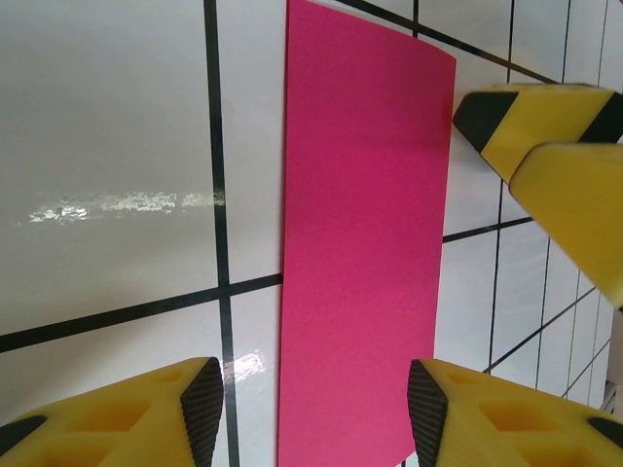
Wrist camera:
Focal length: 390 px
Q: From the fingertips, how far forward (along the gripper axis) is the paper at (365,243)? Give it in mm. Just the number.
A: 76
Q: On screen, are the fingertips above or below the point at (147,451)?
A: above
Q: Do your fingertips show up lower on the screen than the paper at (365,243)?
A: yes
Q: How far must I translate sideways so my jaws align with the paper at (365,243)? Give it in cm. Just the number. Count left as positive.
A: -2.2
